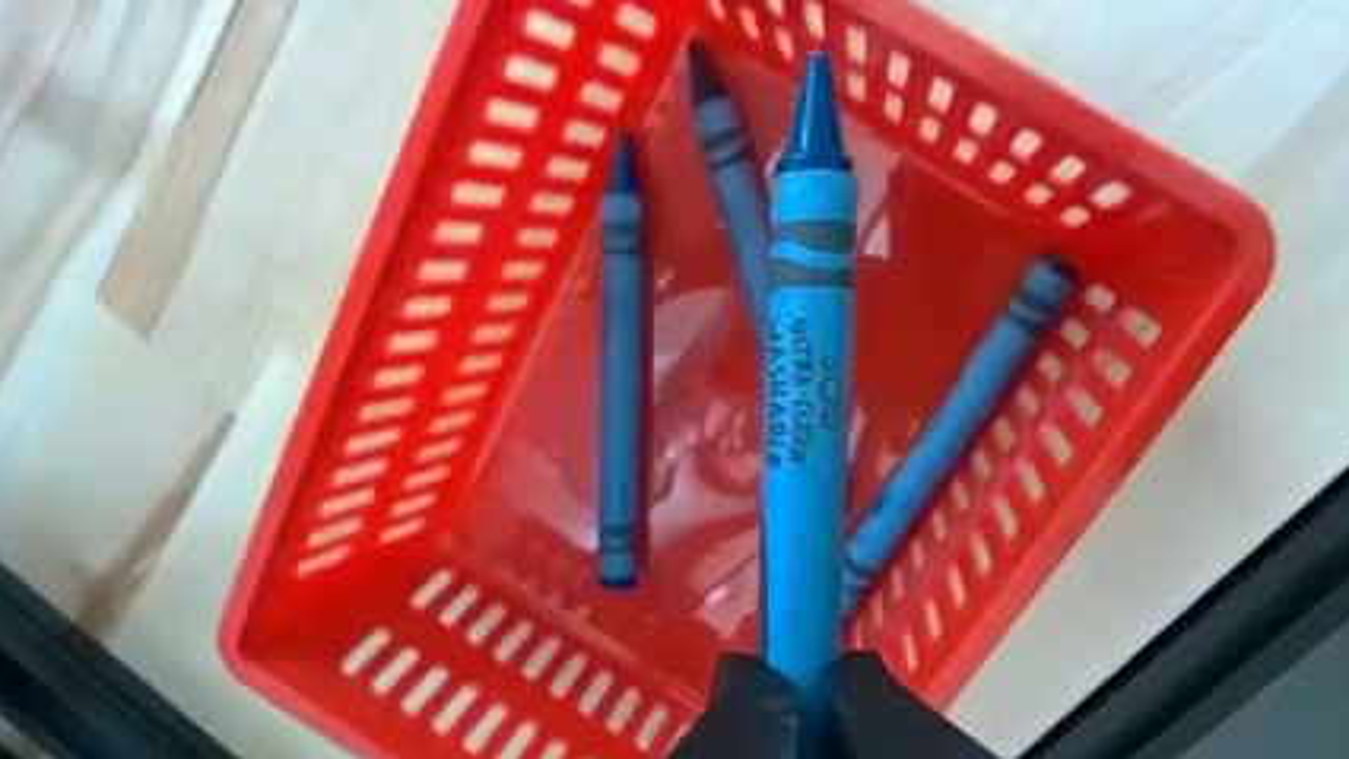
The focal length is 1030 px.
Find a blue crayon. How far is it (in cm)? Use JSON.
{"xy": [623, 249], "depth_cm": 19.6}
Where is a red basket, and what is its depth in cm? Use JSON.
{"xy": [426, 627], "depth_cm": 21.5}
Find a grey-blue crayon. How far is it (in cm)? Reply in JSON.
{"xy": [722, 138], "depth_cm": 18.7}
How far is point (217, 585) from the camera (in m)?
0.26
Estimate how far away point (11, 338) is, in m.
0.25
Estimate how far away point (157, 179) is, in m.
0.22
